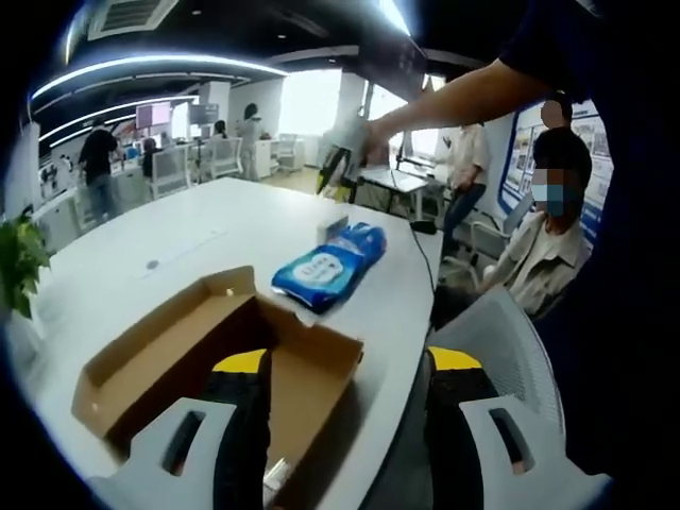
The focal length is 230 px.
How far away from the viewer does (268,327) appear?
0.290m

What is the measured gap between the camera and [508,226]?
1589mm

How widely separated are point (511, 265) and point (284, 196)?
99.6cm

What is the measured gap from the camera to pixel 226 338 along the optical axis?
228 mm

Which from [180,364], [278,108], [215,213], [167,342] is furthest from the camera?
[278,108]

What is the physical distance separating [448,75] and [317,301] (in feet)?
15.545

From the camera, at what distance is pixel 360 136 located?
37.8 cm

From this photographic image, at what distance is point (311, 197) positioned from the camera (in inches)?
36.14

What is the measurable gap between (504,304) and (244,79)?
6971mm

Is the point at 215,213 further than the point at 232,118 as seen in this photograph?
No

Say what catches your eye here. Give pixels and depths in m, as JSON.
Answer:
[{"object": "open shoe box", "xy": [202, 350], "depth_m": 0.193}]

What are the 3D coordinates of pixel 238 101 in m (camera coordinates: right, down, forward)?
(-3.090, -4.269, 4.681)

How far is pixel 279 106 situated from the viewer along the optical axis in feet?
15.050

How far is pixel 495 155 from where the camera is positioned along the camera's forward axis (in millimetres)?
3337

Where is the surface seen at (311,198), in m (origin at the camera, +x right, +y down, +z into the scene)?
(-0.152, -0.229, 0.908)

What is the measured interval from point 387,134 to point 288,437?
0.524 m

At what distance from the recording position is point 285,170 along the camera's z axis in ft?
14.639

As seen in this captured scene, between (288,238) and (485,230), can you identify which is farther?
(485,230)
